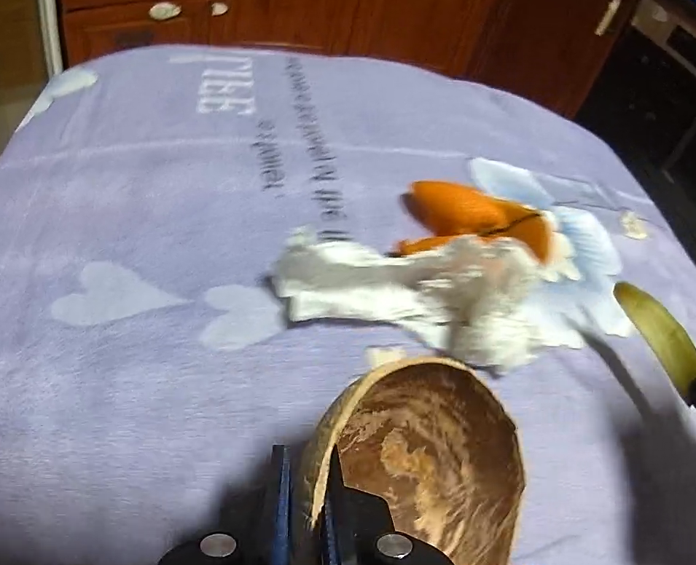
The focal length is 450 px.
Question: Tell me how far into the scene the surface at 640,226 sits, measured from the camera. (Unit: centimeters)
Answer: Roughly 34.8 centimeters.

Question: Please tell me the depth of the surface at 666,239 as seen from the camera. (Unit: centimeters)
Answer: 35.6 centimeters from the camera.

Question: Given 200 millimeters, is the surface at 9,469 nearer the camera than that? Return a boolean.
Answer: true

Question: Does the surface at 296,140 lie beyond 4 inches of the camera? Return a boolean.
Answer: true

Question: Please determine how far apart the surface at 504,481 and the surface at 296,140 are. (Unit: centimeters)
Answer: They're about 23.0 centimeters apart.

